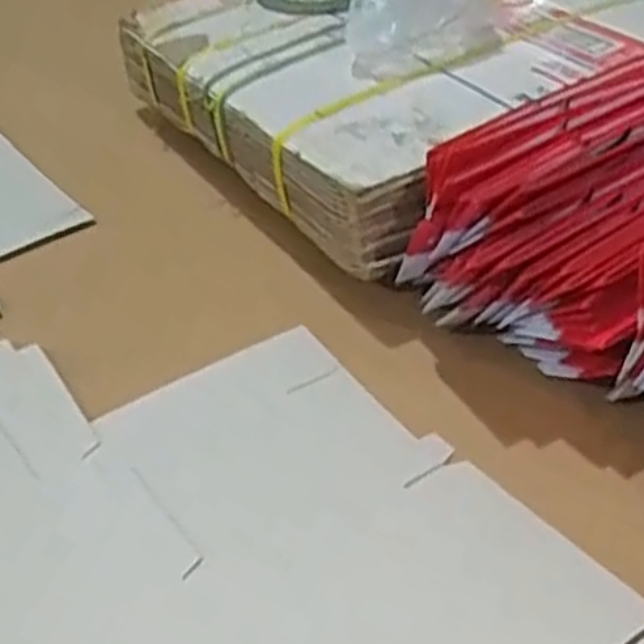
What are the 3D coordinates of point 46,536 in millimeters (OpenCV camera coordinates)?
(-179, 139, 611)

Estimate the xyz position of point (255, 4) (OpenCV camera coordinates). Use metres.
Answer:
(-0.068, -0.331, 0.993)

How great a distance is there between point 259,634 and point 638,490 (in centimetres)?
26.3

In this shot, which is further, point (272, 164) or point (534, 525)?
point (272, 164)

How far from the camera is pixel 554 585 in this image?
544 millimetres

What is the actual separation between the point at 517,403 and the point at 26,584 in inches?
13.94

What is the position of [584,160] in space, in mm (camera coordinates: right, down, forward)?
(188, -116, 664)

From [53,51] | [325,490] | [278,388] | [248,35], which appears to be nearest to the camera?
[325,490]

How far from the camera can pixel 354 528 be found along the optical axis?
0.597 metres

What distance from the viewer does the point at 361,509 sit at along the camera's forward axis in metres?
0.609

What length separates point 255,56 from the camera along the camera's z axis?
905 millimetres

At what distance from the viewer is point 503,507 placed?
59.7cm

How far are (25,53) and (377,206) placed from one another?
2.430ft

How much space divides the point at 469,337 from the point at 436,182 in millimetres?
133

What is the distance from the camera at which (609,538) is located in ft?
1.895

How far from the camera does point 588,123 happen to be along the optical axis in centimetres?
68.8

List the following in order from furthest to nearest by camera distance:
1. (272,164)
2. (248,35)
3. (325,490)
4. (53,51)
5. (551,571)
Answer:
(53,51)
(248,35)
(272,164)
(325,490)
(551,571)

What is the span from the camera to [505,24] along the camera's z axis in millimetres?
897

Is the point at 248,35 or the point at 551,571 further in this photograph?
the point at 248,35

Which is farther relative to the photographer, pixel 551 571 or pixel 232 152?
pixel 232 152

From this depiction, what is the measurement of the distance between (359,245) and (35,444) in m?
0.284

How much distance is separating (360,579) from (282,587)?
4.8cm

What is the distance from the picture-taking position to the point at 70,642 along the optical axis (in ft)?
1.777
